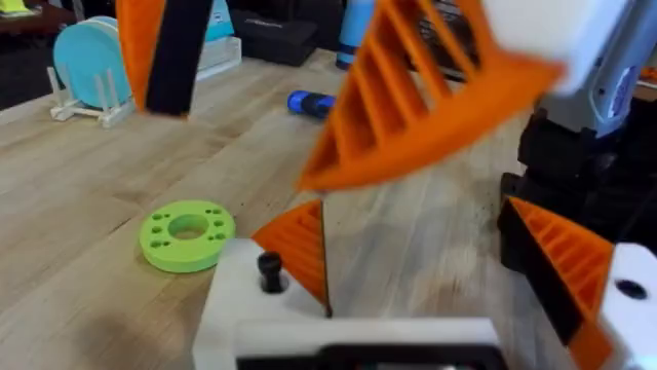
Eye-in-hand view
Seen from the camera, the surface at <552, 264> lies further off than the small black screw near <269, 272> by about 1.4 in.
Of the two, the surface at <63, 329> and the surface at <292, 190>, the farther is the surface at <292, 190>.
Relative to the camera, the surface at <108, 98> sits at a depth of 22.0 in.
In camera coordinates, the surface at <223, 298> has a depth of 5.0 in.
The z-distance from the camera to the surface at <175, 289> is 13.2 in.
